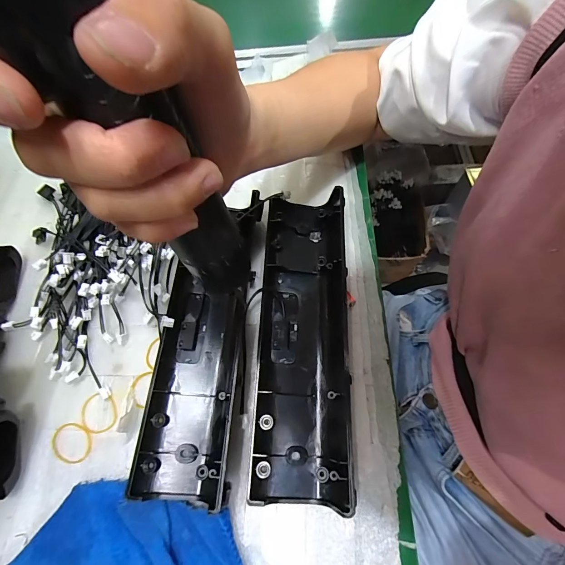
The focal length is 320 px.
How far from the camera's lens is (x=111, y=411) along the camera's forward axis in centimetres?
25.4

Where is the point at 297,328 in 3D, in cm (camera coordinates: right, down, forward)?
(1.3, 3.9, 27.1)

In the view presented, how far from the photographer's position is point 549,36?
185 millimetres

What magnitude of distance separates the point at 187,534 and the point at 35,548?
0.309 feet

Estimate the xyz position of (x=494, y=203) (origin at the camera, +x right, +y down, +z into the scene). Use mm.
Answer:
(161, -60, 242)

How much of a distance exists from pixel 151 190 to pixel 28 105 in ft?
0.125

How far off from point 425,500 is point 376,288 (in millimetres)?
267

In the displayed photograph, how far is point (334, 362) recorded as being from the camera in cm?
26.1

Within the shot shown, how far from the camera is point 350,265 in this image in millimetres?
300

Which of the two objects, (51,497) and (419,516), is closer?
(51,497)

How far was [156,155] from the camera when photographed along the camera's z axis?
0.103m

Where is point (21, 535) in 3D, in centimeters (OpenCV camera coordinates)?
(-18.3, 17.7, 22.3)

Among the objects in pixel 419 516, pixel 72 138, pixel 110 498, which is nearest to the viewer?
pixel 72 138

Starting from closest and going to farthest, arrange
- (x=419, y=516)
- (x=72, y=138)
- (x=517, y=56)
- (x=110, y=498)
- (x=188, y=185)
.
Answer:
(x=72, y=138) < (x=188, y=185) < (x=517, y=56) < (x=110, y=498) < (x=419, y=516)

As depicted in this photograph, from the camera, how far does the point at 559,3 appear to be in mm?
179

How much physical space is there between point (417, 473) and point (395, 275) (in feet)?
2.360

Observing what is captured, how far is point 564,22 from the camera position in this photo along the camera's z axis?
0.179 m

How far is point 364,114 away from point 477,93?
0.088m

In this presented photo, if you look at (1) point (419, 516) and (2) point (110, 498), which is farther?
(1) point (419, 516)

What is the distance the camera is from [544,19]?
0.185 metres

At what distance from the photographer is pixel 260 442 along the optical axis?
23.1 cm

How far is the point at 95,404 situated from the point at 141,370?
0.141 ft

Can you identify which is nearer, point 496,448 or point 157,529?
point 157,529
